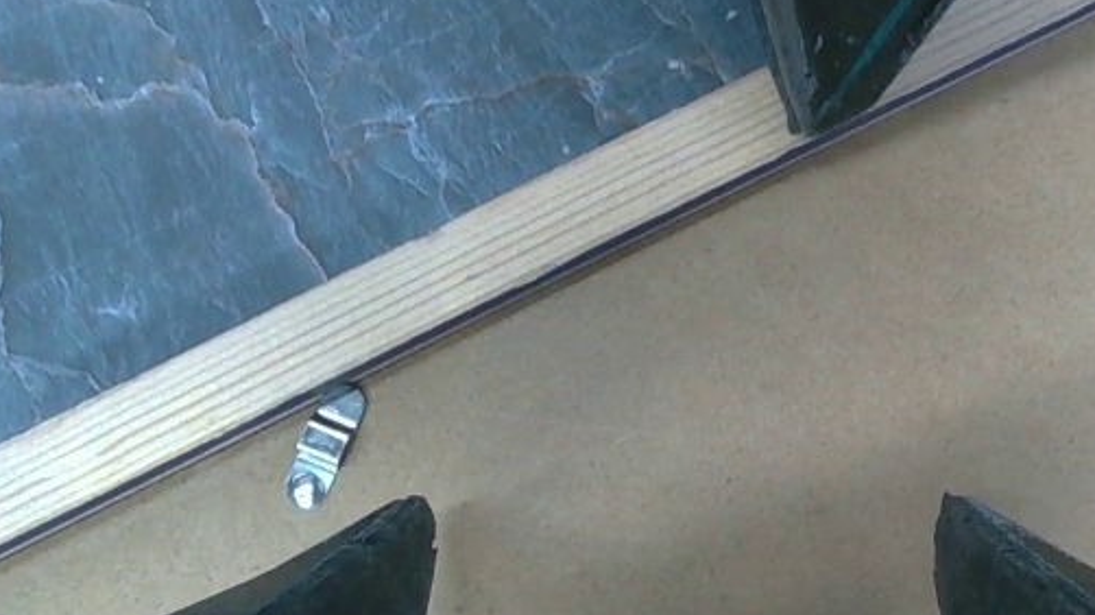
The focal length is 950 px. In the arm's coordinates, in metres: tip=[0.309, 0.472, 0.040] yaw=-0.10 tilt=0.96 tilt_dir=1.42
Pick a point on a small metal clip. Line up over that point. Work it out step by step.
Small metal clip: pixel (330, 428)
Where the gripper would land: (676, 513)
Error right in the picture ≈ -0.060 m
Error up in the picture ≈ 0.015 m
Picture right, in the arm's axes = (cos(yaw), sin(yaw)) = (cos(-0.10), sin(-0.10)) = (0.995, -0.100)
Picture up, in the arm's axes = (-sin(yaw), cos(yaw)) = (0.100, 0.995)
Move = error right × picture right + error up × picture up = -0.060 × (0.995, -0.100) + 0.015 × (0.100, 0.995) = (-0.058, 0.021) m
Goal = tip + move = (0.309, 0.472) + (-0.058, 0.021) = (0.251, 0.493) m
Length of the move = √((-0.058)² + 0.021²) = 0.062 m
Lined up to begin with (within 0.02 m)? 0.062 ≥ 0.02, so no
